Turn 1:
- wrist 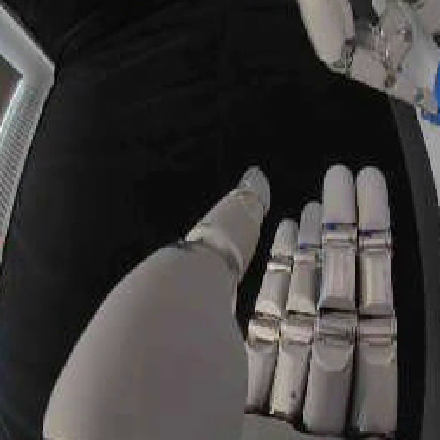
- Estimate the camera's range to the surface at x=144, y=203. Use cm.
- About 77.2 centimetres.
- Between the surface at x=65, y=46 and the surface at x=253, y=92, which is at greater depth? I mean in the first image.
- The surface at x=65, y=46.
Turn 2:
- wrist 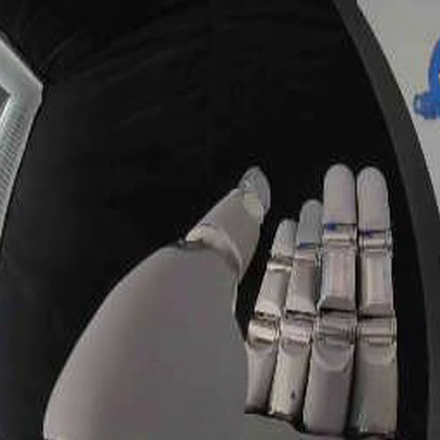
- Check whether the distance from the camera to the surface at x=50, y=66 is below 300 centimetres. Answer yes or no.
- Yes.
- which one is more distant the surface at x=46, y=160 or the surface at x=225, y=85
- The surface at x=46, y=160.
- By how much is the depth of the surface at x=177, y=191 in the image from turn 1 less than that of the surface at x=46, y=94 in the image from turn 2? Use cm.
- 73.4 centimetres.
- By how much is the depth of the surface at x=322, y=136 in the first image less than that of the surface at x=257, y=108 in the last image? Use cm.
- 11.7 centimetres.
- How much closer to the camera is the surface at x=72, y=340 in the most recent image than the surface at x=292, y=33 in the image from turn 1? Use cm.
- 19.7 centimetres.
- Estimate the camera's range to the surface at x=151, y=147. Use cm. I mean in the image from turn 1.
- About 85.6 centimetres.
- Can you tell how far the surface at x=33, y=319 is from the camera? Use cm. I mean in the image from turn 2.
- About 73.2 centimetres.
